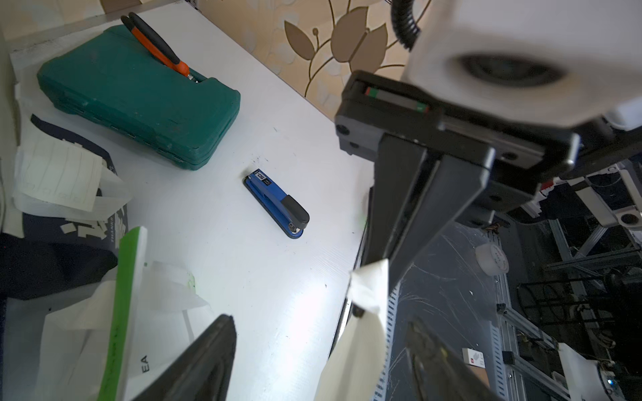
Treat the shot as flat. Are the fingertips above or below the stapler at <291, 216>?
below
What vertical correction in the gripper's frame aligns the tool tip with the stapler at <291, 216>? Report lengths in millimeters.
down: 135
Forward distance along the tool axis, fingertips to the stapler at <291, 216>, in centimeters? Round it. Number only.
31
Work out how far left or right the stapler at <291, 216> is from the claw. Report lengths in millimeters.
left: 57
